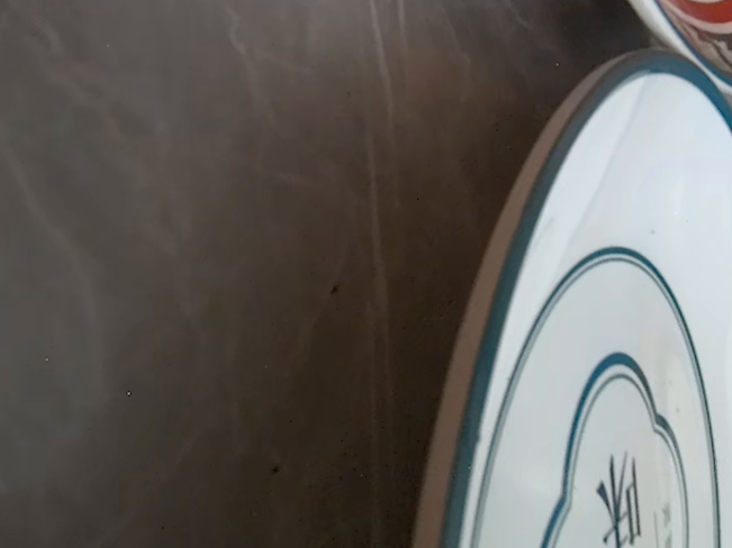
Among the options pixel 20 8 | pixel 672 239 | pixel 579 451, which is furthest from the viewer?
pixel 672 239

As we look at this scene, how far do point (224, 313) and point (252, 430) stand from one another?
0.056 feet

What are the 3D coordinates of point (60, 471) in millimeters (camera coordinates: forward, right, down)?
(96, -36, 22)

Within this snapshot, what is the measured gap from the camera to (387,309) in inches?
5.20

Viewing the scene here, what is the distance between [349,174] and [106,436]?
5.2 cm

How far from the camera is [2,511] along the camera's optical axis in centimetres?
9.2

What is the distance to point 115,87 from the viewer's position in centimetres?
9.8

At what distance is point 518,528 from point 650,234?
0.226 feet

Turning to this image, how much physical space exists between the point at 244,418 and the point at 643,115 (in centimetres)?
9.4

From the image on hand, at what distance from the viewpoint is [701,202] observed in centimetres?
17.4

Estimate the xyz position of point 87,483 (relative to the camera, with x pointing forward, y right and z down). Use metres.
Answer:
(0.099, -0.034, 0.024)

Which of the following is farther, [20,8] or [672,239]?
[672,239]

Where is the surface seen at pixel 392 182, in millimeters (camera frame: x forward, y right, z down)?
(132, 5, -16)

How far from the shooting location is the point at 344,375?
126 millimetres

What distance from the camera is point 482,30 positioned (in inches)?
5.82

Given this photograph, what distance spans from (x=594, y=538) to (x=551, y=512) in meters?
0.02

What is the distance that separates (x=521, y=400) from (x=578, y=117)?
0.05 meters

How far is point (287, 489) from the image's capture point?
119 mm

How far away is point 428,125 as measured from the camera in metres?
0.14

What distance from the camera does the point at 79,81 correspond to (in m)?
0.10

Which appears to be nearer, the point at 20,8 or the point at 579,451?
the point at 20,8

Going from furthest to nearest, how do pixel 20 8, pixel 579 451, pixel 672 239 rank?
pixel 672 239
pixel 579 451
pixel 20 8
